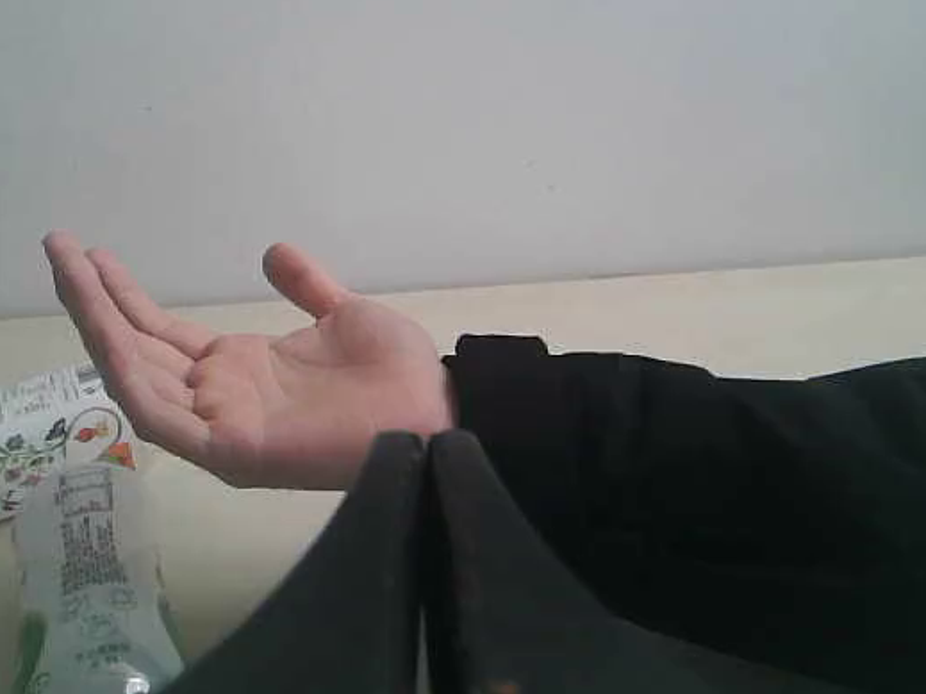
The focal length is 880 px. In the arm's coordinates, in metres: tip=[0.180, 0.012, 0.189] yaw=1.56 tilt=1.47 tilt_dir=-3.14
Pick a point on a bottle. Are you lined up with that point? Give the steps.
Bottle: pixel (95, 641)
Where the gripper would land, going straight down: below the picture
Gap right in the picture ~ -0.128 m
Gap up in the picture ~ 0.125 m
Picture right, in the arm's axes = (cos(yaw), sin(yaw)) = (cos(1.56), sin(1.56)) = (0.011, 1.000)
Picture up, in the arm's axes = (-sin(yaw), cos(yaw)) = (-1.000, 0.011)
Move = gap right * picture right + gap up * picture up = -0.128 * (0.011, 1.000) + 0.125 * (-1.000, 0.011) = (-0.126, -0.127) m
Goal = tip + move = (0.180, 0.012) + (-0.126, -0.127) = (0.054, -0.115) m
Distance to move = sqrt((-0.126)**2 + (-0.127)**2) = 0.179 m
Lined up (within 0.02 m)? 0.179 >= 0.02, so no
